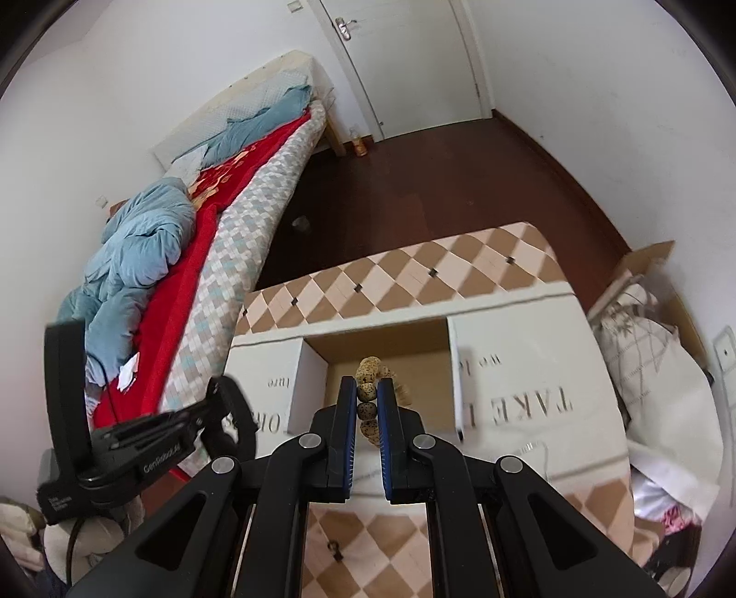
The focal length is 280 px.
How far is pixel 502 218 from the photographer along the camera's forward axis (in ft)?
3.404

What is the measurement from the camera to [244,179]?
92.1 centimetres

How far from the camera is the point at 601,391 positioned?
0.234m

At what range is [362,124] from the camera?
177.2 cm

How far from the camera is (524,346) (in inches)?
12.00

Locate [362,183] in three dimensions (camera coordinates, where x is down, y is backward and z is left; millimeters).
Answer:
(-766, -1565, 19)

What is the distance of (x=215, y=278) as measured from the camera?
0.625 meters

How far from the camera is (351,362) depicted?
37.9 centimetres

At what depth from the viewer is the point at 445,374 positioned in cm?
32.2

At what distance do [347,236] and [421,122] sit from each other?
4.109 ft

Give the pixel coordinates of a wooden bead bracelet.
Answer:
(369,392)

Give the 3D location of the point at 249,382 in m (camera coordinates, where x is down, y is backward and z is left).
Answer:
(0.113, -0.425, 0.189)

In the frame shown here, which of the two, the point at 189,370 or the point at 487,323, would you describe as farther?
the point at 189,370

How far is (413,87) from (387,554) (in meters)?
2.263

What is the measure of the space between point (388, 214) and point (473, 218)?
411 mm

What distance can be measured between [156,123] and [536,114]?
278.3 cm

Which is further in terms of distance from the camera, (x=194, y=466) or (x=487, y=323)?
(x=194, y=466)
